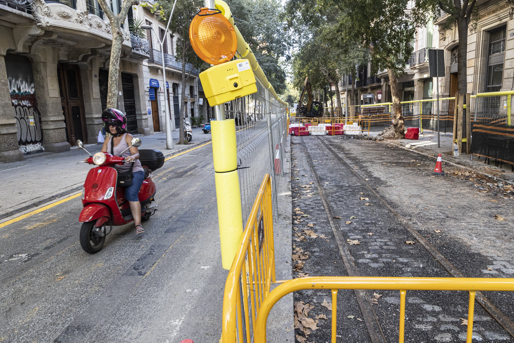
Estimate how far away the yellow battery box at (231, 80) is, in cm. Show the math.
Edge pixels: (203, 89), (253, 72)
Real span: about 31.7 cm
Apparent span = sqrt((253 - 203)^2 + (89 - 72)^2) = 53 px
Focal length: about 340 px
Depth = focal length * real span / apparent span = 340 * 31.7 / 53 = 203.4 cm
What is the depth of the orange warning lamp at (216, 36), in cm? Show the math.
Edge pixels: (212, 9), (212, 64)
Real span: about 32.3 cm
Apparent span = 64 - 9 = 55 px
Depth = focal length * real span / apparent span = 340 * 32.3 / 55 = 199.7 cm
